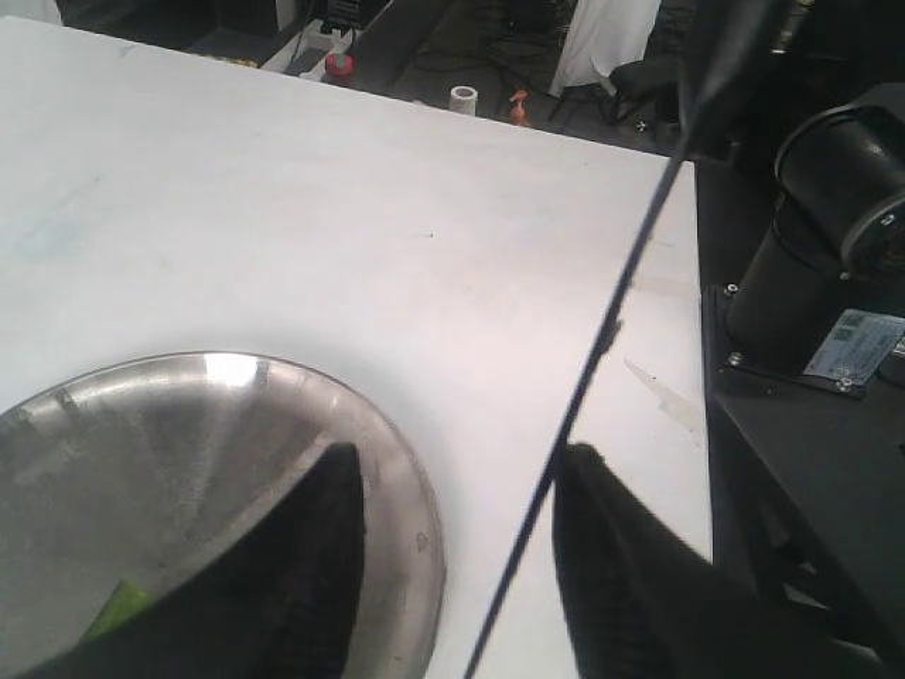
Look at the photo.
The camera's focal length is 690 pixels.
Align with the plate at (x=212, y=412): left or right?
From what I can see, left.

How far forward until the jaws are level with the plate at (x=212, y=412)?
That'd be 26 centimetres.

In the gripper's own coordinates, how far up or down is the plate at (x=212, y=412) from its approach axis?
Move 13 centimetres down.

